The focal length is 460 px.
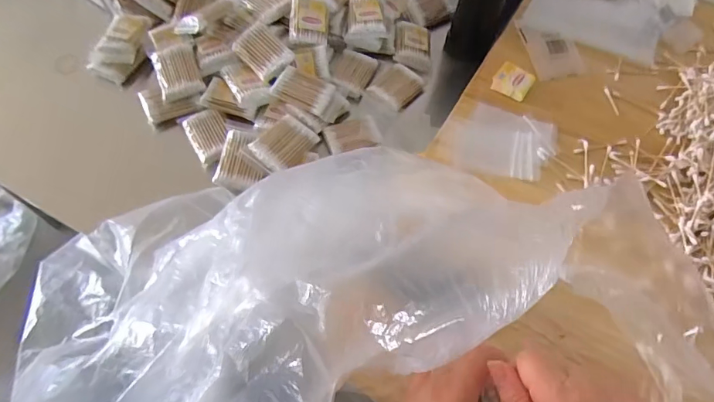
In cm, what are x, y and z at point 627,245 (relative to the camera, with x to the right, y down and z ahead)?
(24.6, 4.0, 41.5)

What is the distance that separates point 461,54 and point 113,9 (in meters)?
0.547

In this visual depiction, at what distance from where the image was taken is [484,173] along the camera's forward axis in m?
0.546

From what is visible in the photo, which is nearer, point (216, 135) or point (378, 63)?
point (216, 135)

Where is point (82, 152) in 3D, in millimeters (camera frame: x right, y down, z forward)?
(-568, -100, 945)

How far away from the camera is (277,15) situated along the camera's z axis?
2.206 feet

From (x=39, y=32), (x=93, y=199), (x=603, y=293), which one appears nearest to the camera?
(x=603, y=293)

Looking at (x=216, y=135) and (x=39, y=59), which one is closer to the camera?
(x=216, y=135)

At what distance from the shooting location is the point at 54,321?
0.374 meters

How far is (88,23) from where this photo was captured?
0.931 meters

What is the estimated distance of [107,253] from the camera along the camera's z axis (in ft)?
1.400

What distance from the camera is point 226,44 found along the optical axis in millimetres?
672

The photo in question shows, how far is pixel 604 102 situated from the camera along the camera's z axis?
24.06 inches

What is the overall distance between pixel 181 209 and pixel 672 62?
679 millimetres

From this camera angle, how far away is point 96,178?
993 mm

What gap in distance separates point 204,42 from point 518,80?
448 mm

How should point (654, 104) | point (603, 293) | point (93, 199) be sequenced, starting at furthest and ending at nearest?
point (93, 199), point (654, 104), point (603, 293)

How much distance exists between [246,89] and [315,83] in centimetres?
9.8

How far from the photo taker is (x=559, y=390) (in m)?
0.281

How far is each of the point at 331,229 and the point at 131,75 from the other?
556 mm

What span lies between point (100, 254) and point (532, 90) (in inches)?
21.56

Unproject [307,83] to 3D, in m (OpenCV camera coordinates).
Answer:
(-0.068, -0.161, 0.628)

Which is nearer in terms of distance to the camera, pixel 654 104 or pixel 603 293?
pixel 603 293
